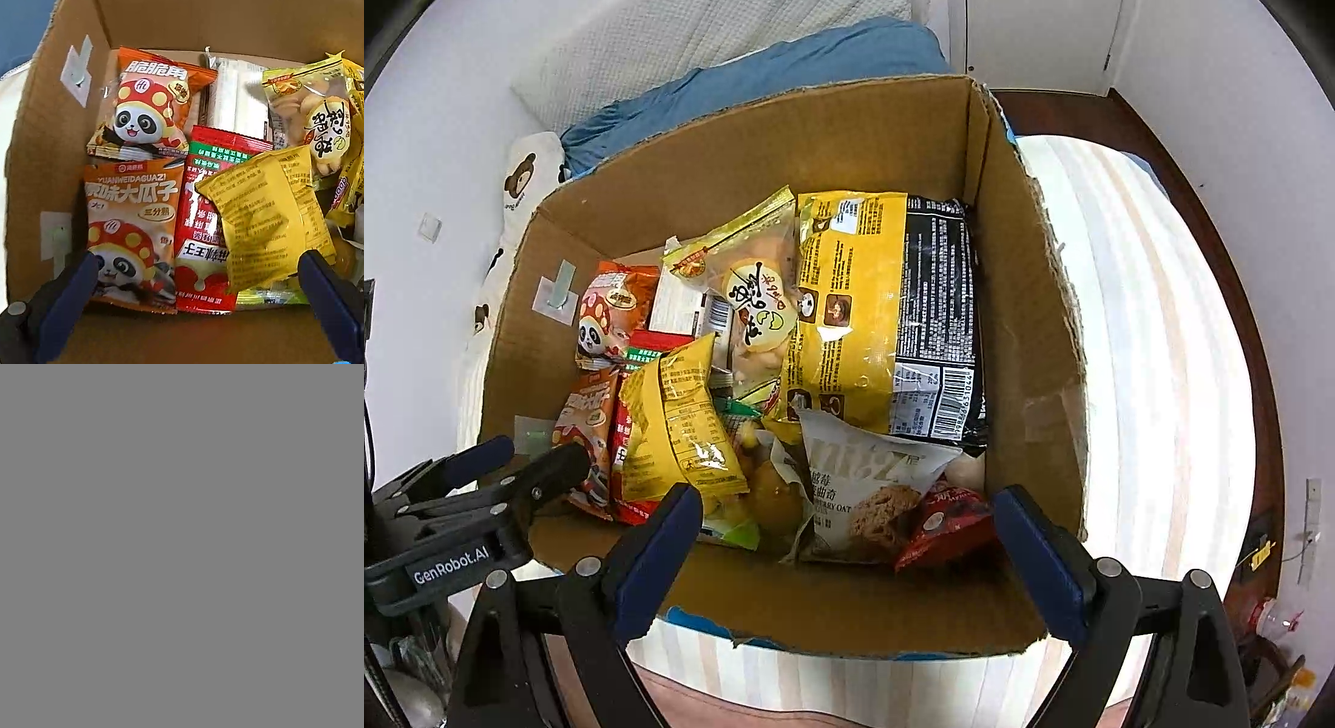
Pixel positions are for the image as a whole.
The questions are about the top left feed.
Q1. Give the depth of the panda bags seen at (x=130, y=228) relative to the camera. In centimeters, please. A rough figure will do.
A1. 18cm, roughly.

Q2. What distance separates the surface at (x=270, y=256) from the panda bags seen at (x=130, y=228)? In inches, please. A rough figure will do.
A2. Best guess: 4in.

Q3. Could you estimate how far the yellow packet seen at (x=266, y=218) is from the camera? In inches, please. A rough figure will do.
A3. It's roughly 6in from the lens.

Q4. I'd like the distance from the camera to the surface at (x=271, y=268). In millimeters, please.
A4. About 158mm from the camera.

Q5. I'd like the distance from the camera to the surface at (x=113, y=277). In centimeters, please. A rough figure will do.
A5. Somewhere near 17cm.

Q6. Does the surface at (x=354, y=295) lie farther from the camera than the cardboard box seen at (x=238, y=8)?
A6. No.

